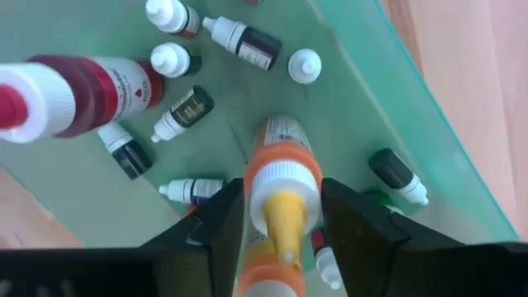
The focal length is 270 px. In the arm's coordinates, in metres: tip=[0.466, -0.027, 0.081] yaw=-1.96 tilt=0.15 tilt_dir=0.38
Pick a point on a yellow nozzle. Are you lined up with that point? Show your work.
Yellow nozzle: at (280, 194)
Going straight down, the gripper lands at: (289, 193)
Gap right in the image ≈ -0.003 m
Gap up in the image ≈ 0.004 m
Image right, in the arm's axes = (cos(yaw), sin(yaw)) = (cos(-1.96), sin(-1.96)) = (-0.379, -0.925)
Image up, in the arm's axes = (-sin(yaw), cos(yaw)) = (0.925, -0.379)
Move = gap right × image right + gap up × image up = -0.003 × (-0.379, -0.925) + 0.004 × (0.925, -0.379) = (0.005, 0.001) m
Target = tip + move = (0.466, -0.027) + (0.005, 0.001) = (0.471, -0.026) m
Length of the move = √(0.005² + 0.001²) = 0.005 m
Lined up (within 0.02 m)? 0.005 < 0.02, so yes
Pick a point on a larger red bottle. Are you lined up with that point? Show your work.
Larger red bottle: at (91, 87)
Going straight down, the gripper lands at: (289, 193)
Gap right in the image ≈ -0.085 m
Gap up in the image ≈ 0.041 m
Image right, in the arm's axes = (cos(yaw), sin(yaw)) = (cos(-1.96), sin(-1.96)) = (-0.379, -0.925)
Image up, in the arm's axes = (-sin(yaw), cos(yaw)) = (0.925, -0.379)
Move = gap right × image right + gap up × image up = -0.085 × (-0.379, -0.925) + 0.041 × (0.925, -0.379) = (0.070, 0.063) m
Target = tip + move = (0.466, -0.027) + (0.070, 0.063) = (0.536, 0.036) m
Length of the move = √(0.070² + 0.063²) = 0.094 m
Lined up (within 0.02 m)? 0.094 ≥ 0.02, so no
